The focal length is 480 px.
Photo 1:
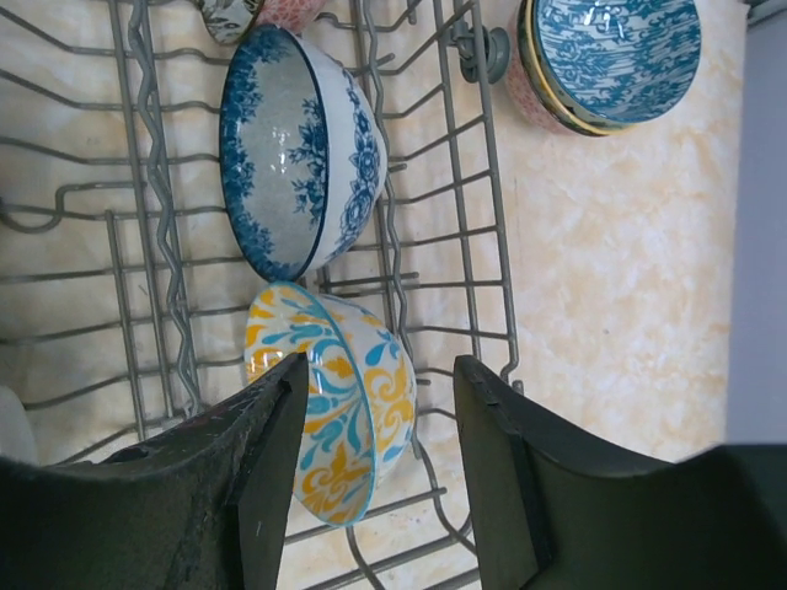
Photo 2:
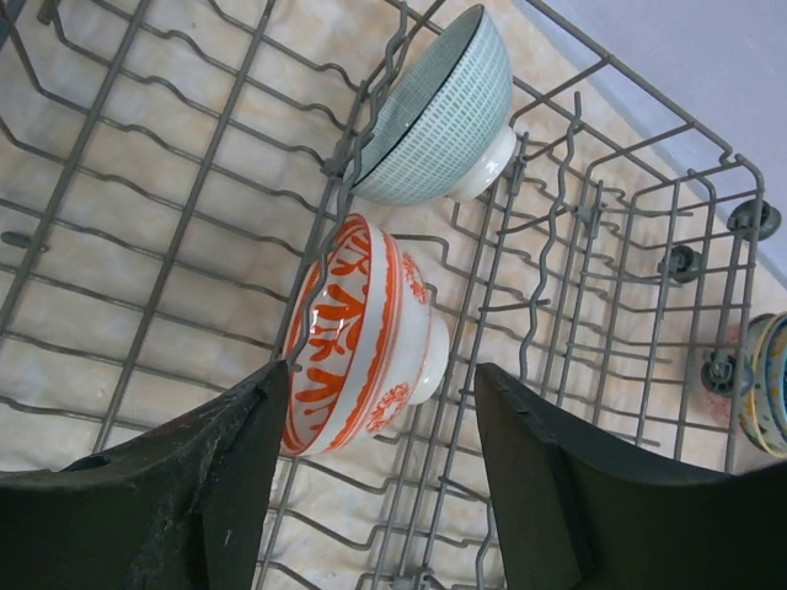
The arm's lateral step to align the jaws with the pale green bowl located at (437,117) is 0.023 meters right.
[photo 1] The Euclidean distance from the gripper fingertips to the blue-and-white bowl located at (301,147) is 0.177 meters.
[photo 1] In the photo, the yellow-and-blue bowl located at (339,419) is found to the left of the gripper.
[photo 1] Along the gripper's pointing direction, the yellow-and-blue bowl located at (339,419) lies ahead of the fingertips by 0.049 meters.
